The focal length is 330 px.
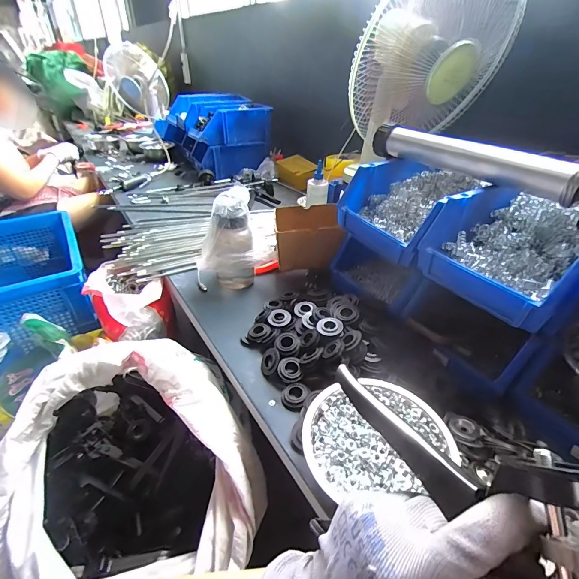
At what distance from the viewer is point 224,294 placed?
78.7cm

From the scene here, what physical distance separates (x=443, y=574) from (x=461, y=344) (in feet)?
1.489

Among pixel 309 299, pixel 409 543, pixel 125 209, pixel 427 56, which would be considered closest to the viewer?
pixel 409 543

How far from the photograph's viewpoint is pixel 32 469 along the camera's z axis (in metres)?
0.477

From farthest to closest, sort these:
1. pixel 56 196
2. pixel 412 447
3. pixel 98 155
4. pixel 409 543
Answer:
1. pixel 98 155
2. pixel 56 196
3. pixel 412 447
4. pixel 409 543

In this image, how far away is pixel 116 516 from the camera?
0.604m

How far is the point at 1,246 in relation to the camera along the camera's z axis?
4.286 ft

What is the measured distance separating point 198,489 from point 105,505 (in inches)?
7.09

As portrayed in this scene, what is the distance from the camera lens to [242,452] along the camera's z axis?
1.791 ft

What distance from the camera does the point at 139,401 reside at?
722 millimetres

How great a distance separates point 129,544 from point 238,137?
4.795ft

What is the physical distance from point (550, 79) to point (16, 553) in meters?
1.349

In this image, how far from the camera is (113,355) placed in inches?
26.13

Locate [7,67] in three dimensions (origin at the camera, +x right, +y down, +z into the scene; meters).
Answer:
(-1.223, -0.961, 1.422)

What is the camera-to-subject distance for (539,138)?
88.2 cm

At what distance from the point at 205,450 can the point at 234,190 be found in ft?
1.802

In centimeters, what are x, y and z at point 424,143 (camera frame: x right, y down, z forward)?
(26.1, -28.3, 63.5)

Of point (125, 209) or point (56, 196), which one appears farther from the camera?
point (56, 196)

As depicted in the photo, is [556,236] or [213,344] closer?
[556,236]

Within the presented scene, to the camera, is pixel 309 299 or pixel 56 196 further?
pixel 56 196

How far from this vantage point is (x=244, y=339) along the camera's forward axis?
2.141 ft

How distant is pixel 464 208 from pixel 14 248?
1.602 metres

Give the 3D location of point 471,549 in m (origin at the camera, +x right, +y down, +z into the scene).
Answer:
(0.084, 0.121, 0.152)
